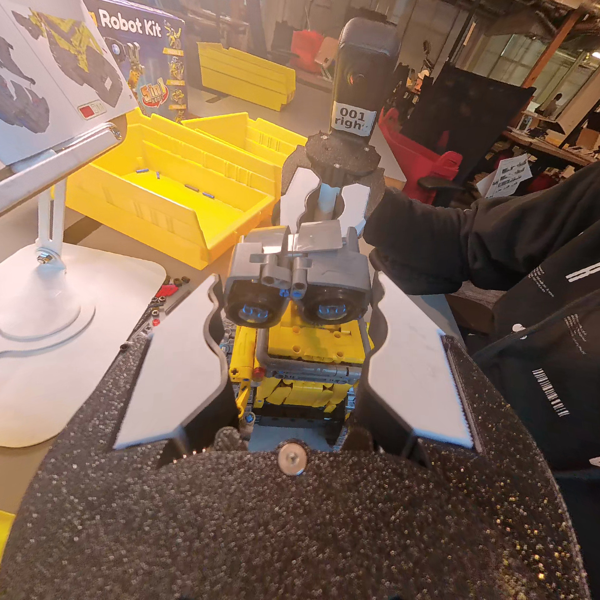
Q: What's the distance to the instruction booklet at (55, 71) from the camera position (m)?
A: ~0.185 metres
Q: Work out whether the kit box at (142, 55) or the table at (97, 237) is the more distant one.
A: the kit box
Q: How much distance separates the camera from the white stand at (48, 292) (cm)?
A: ~27.2 centimetres
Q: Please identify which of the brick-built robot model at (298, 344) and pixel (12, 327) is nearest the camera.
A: the brick-built robot model at (298, 344)
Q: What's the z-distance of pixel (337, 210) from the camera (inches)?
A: ~9.0 inches
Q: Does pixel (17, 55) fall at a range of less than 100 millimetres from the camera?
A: no
